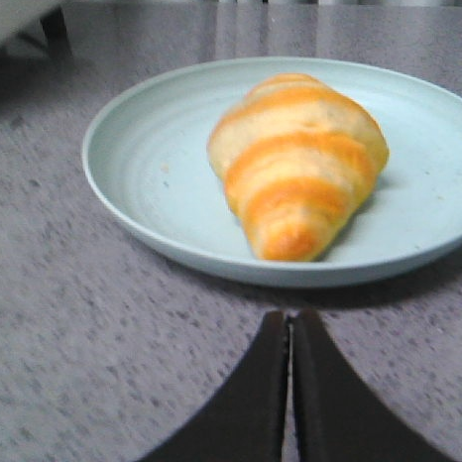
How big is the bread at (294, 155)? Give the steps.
Real size ≈ 7.3 cm
Endpoints: (241, 222), (344, 96)
Size in the image = √((344 - 241)² + (222 - 96)²) = 163 px
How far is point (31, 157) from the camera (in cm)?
26.5
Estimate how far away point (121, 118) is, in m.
0.26
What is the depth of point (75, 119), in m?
0.30
